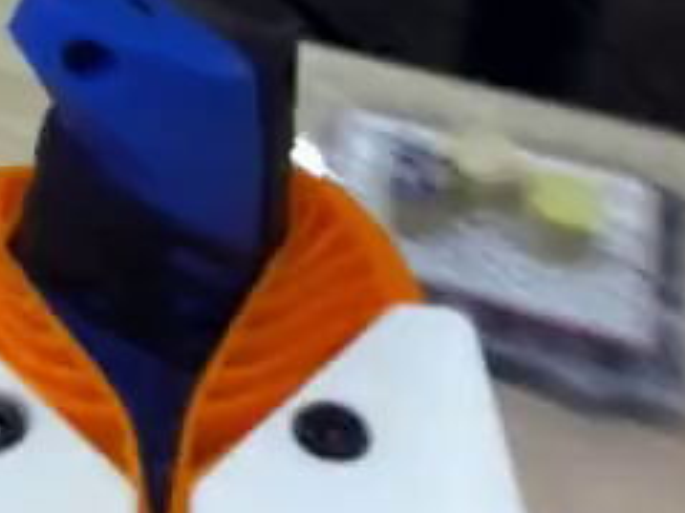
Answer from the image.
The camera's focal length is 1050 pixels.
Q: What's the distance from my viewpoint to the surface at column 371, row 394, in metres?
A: 0.120 m
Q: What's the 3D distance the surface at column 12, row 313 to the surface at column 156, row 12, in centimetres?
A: 4.5 cm
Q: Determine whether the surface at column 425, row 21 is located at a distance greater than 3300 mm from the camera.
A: no
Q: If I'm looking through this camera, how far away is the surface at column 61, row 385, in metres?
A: 0.117 m
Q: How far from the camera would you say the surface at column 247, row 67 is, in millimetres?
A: 134 mm
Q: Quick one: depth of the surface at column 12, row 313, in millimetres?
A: 126 mm
